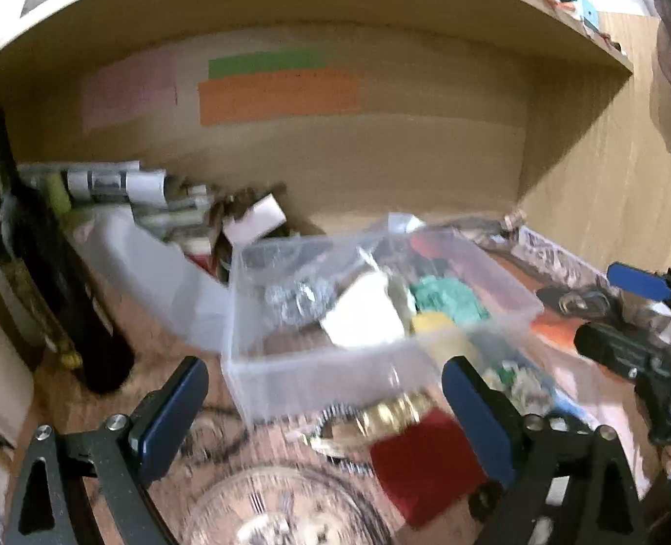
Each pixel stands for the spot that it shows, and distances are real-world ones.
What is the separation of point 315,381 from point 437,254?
0.255 m

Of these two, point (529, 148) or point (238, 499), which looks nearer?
point (238, 499)

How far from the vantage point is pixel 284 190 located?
0.401 metres

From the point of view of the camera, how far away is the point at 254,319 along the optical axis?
26.2 centimetres

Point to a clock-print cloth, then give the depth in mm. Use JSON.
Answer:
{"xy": [276, 532], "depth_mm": 132}

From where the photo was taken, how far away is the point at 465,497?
145mm

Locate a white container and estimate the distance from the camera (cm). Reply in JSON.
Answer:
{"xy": [154, 273], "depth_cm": 25.9}

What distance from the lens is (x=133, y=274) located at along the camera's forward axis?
24.3cm

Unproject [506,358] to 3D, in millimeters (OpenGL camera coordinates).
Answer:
(168, -83, -251)

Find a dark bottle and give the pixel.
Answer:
(57, 278)

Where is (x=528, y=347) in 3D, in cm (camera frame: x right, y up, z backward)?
(20.8, -7.9, -26.8)

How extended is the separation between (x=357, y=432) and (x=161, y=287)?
22.6 cm

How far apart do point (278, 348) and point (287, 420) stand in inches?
3.10

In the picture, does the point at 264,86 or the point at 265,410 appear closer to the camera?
the point at 265,410

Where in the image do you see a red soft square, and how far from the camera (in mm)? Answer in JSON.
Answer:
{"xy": [423, 463], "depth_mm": 169}

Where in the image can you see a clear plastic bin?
(325, 376)

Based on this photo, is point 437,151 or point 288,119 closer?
point 288,119

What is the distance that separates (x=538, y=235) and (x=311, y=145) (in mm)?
414

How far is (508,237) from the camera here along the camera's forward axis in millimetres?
506

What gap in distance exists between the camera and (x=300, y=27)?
28.1cm

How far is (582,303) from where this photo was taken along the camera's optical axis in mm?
325

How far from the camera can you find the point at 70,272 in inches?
7.09
